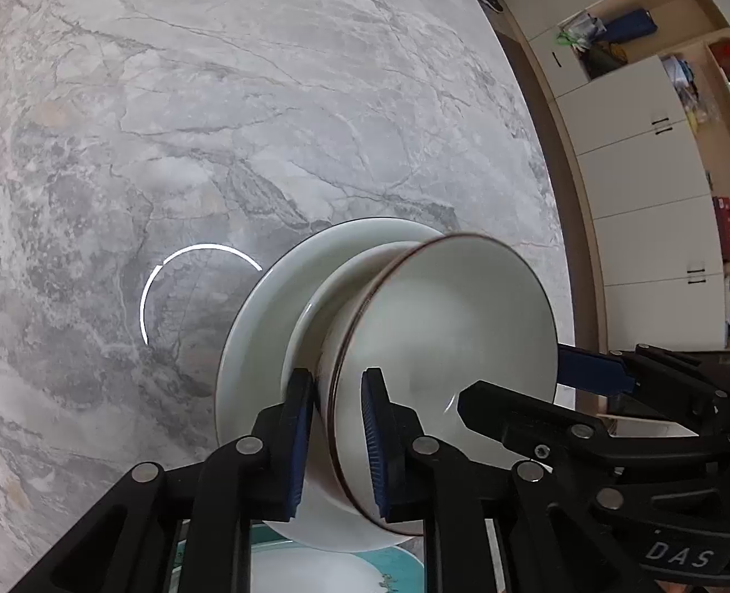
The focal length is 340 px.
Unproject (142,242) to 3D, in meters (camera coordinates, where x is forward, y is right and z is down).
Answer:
(0.164, -0.125, -0.031)

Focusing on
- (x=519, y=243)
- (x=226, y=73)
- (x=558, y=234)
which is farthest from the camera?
(x=558, y=234)

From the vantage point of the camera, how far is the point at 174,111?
173mm

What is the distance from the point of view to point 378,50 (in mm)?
257

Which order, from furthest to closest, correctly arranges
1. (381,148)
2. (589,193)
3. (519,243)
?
1. (589,193)
2. (519,243)
3. (381,148)

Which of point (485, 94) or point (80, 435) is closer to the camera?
point (80, 435)

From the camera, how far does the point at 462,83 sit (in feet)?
1.010

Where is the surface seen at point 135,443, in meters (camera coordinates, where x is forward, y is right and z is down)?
(0.153, -0.130, 0.086)

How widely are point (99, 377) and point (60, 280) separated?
0.061 meters

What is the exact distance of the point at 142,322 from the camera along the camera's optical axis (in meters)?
0.162

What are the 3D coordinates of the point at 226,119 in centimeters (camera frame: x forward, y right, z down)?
(19.0, -8.9, -11.6)

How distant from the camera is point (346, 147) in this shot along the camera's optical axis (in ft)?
0.762

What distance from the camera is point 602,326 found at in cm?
214.7

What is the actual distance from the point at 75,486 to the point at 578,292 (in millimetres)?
2449

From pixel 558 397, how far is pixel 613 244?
234.6cm

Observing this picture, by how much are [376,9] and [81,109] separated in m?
0.291

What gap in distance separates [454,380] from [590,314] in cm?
245.7

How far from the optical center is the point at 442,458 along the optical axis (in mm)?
80

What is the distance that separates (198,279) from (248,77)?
148 mm

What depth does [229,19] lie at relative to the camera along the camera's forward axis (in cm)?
19.1

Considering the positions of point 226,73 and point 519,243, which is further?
point 519,243

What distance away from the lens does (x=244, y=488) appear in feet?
0.213
